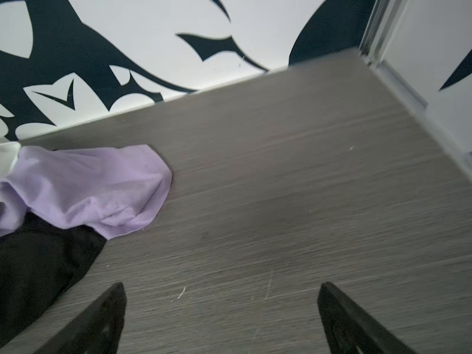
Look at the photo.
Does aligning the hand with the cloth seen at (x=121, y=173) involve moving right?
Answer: No
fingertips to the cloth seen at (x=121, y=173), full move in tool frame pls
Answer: Left by 144 mm, down by 35 mm, forward by 199 mm
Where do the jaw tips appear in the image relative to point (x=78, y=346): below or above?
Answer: Above
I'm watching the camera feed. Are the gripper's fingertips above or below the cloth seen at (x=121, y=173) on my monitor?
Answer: Below
